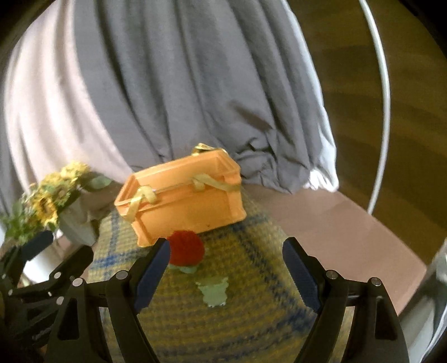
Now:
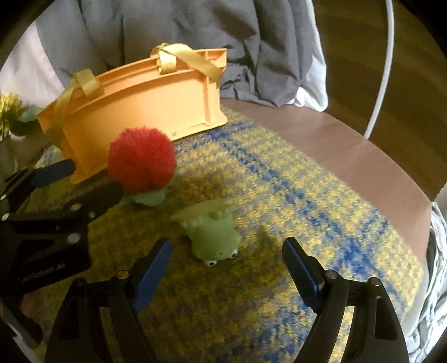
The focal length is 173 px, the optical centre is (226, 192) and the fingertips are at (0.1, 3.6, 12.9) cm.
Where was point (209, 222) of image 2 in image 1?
[211, 289]
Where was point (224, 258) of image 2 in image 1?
[218, 305]
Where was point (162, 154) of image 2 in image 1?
[195, 248]
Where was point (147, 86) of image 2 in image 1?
[188, 199]
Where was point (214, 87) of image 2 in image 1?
[234, 194]
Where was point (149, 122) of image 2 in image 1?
[190, 218]
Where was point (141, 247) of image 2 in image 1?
[179, 293]
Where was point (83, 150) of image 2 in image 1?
[147, 229]
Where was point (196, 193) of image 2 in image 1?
[214, 269]
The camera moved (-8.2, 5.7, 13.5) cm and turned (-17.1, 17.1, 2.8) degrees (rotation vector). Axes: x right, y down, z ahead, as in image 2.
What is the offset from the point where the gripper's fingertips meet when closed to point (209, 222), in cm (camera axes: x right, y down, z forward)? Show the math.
Match in image 1: (211, 289)
Lens distortion: large, but it has little effect on this depth
Corrected for the turn = (211, 289) rotated by (17.1, -17.1, -2.8) degrees = (164, 235)
Parallax in x = 164 - 209 = -45 px
Pixels from centre = 164 - 226 = -62 px
Depth = (focal length * move right - pixels from centre * move ahead) / parallax = (173 * (-8.2) - (-62) * 13.5) / (-45) = (-1418.6 - (-837)) / (-45) = -581.6 / (-45) = 12.9 cm
Right of the camera = (x - centre x) * depth / focal length = (209 - 226) * 12.9 / 173 = -1.3 cm
Down from the camera = (y - centre y) * depth / focal length = (222 - 192) * 12.9 / 173 = 2.2 cm
Offset = (right, down, depth) - fingertips = (-1.3, 2.2, 12.9) - (0.1, 3.6, 12.9) = (-1.4, -1.4, 0.0) cm
Would closing now pinch that exact spot? maybe
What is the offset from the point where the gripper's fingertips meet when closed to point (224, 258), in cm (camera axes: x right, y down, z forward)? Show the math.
Match in image 1: (218, 305)
Lens distortion: large, but it has little effect on this depth
Corrected for the turn = (218, 305) rotated by (17.1, -17.1, -2.8) degrees = (172, 247)
Parallax in x = 172 - 224 = -52 px
Pixels from centre = 172 - 226 = -54 px
Depth = (focal length * move right - pixels from centre * move ahead) / parallax = (173 * (-8.2) - (-54) * 13.5) / (-52) = (-1418.6 - (-729)) / (-52) = -689.6 / (-52) = 13.3 cm
Right of the camera: about -0.1 cm
Down from the camera: about 5.3 cm
Offset = (right, down, depth) - fingertips = (-0.1, 5.3, 13.3) - (0.1, 3.6, 12.9) = (-0.2, 1.7, 0.4) cm
Would closing now pinch that exact spot? maybe
